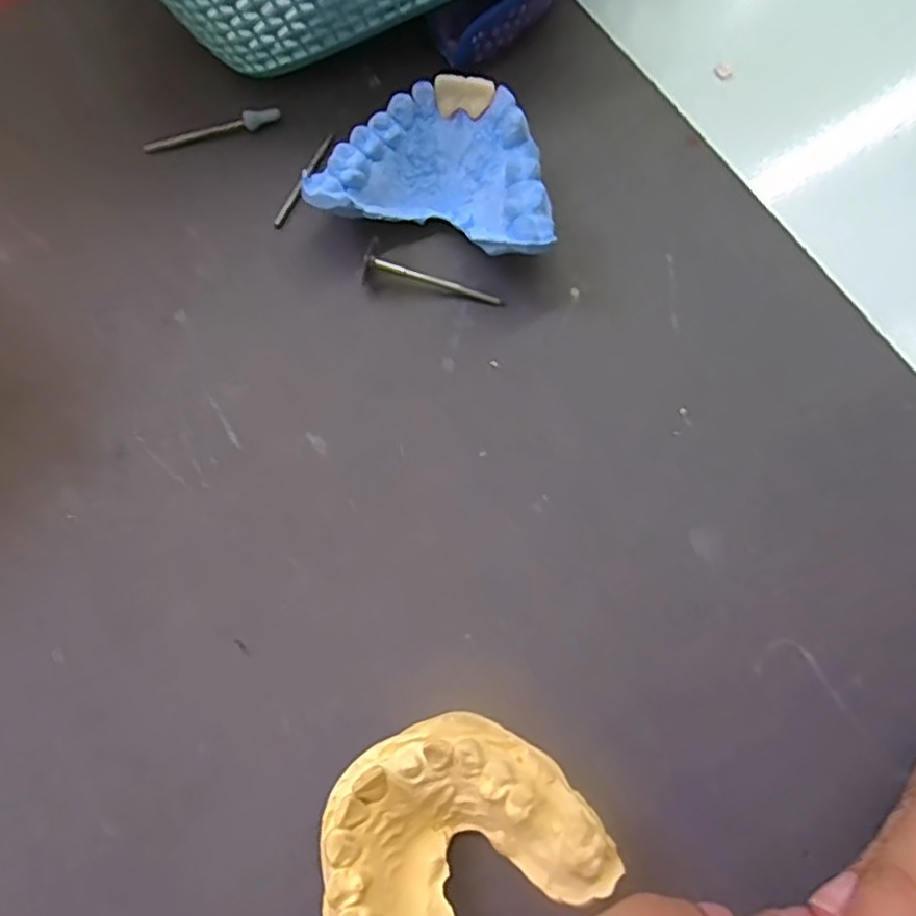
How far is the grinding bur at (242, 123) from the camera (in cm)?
22.4
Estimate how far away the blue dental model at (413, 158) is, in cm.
20.4
